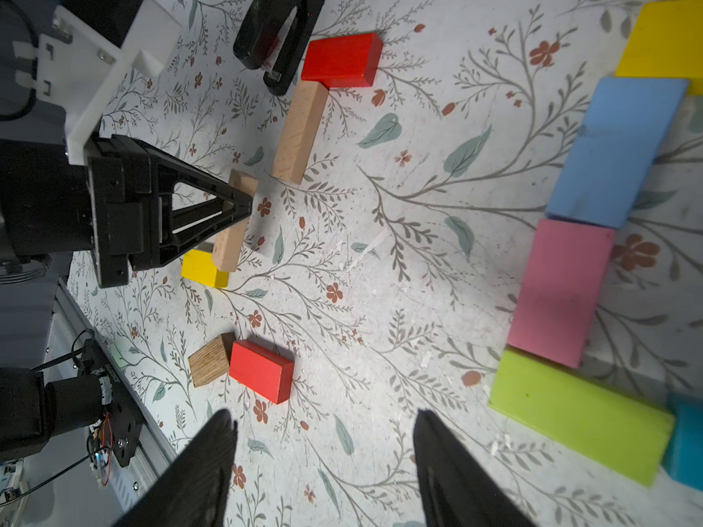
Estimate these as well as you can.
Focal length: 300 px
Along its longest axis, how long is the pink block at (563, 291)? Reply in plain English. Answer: Probably 0.060 m.
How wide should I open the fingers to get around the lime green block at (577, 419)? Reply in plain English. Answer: I'd put it at 0.030 m.
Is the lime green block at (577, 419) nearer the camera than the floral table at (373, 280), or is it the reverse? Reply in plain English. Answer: The lime green block is in front.
